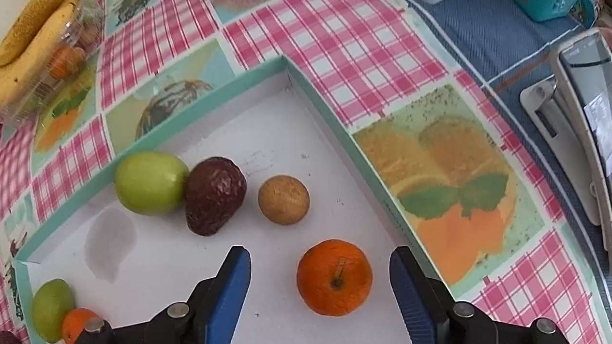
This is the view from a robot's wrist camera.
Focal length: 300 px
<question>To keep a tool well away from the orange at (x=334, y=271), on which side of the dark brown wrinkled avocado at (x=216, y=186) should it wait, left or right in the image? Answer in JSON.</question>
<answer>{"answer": "left"}</answer>
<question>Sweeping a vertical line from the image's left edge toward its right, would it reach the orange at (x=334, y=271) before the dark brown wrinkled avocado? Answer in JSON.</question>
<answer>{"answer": "no"}</answer>
